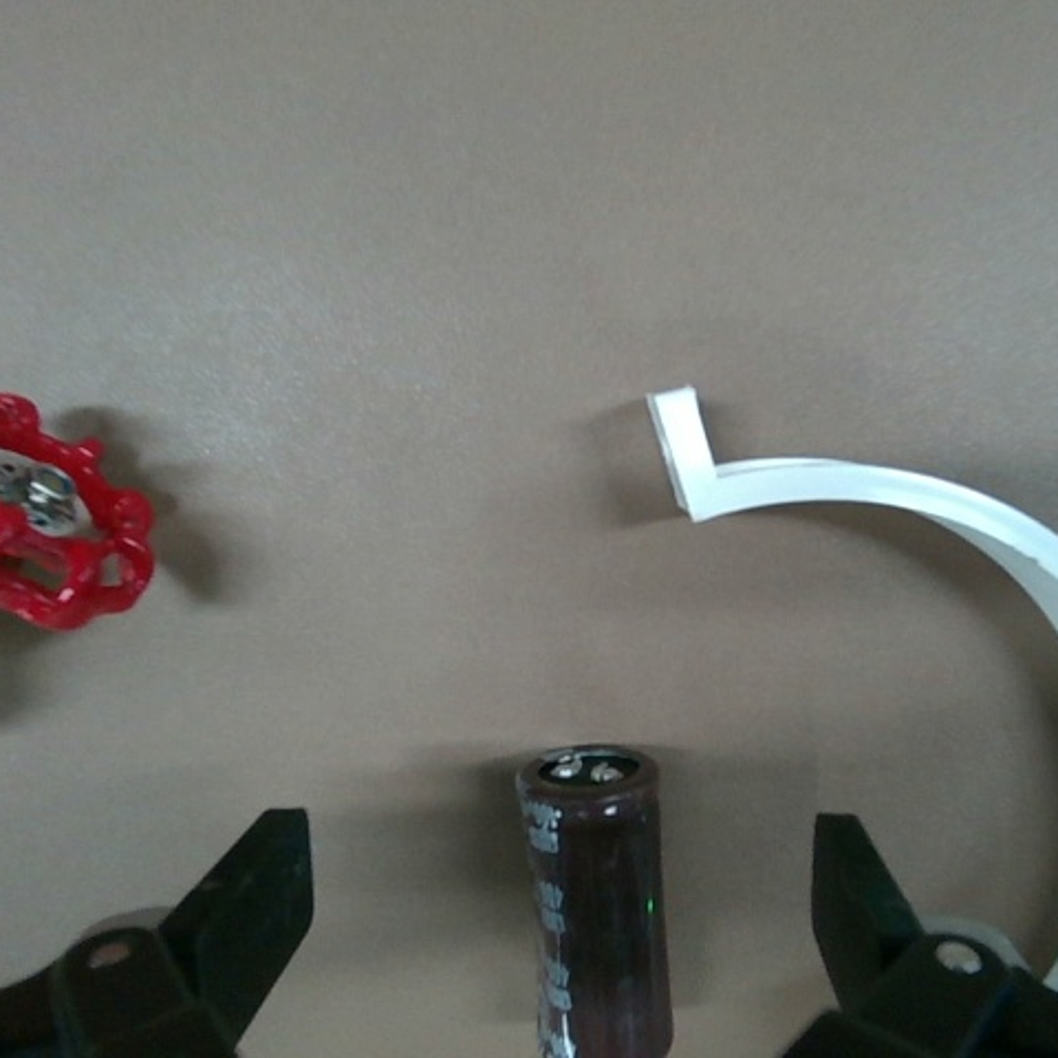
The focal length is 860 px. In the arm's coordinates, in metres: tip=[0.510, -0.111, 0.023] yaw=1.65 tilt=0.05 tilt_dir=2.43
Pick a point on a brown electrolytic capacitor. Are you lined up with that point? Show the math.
Brown electrolytic capacitor: pixel (591, 904)
Going straight down, the gripper lands at: (562, 854)
Gap right in the picture: about 0.006 m
Gap up in the picture: about -0.011 m
Picture right, in the arm's axes = (cos(yaw), sin(yaw)) = (cos(1.65), sin(1.65)) = (-0.079, 0.997)
Picture up, in the arm's axes = (-sin(yaw), cos(yaw)) = (-0.997, -0.079)
Move = gap right * picture right + gap up * picture up = 0.006 * (-0.079, 0.997) + (-0.011) * (-0.997, -0.079) = (0.010, 0.007) m
Goal = tip + move = (0.510, -0.111) + (0.010, 0.007) = (0.520, -0.104) m
Length of the move = sqrt(0.010^2 + 0.007^2) = 0.012 m
Lined up (within 0.02 m)? 0.012 < 0.02, so yes
